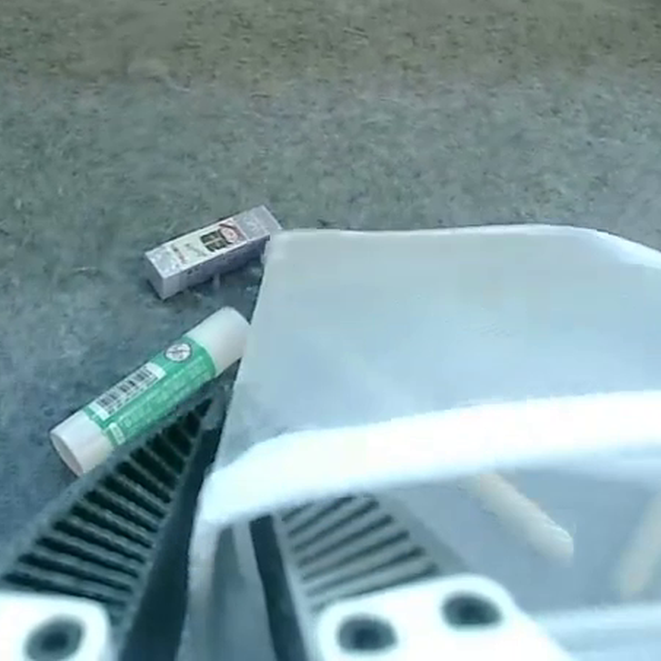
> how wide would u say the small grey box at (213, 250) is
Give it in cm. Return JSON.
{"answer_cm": 2.0}
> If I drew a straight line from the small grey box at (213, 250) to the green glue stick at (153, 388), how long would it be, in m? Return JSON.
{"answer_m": 0.070}
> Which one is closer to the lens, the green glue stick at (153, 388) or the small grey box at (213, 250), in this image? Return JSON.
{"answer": "green glue stick"}
